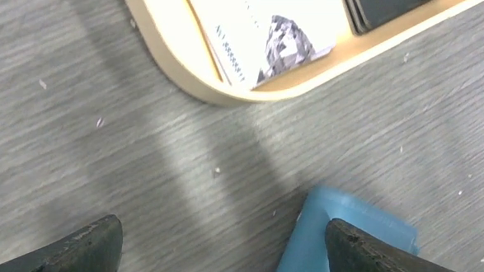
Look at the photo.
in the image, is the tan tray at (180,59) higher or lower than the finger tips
higher
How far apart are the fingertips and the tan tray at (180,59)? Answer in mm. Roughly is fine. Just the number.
70
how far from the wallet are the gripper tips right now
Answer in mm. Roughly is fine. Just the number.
130
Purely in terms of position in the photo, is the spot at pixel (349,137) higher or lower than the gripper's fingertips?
higher
